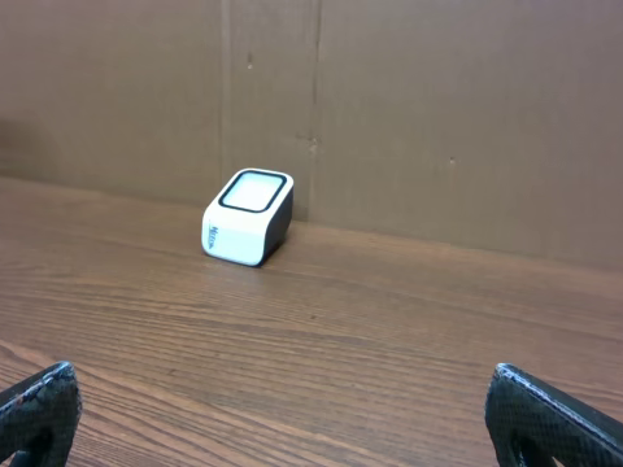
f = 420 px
Operator check: the scanner located at column 247, row 217 left or right of TCP?
=> left
Along the approach direction, how far must the gripper still advance to reach the scanner located at column 247, row 217? Measure in inches. Round it.
=> 16
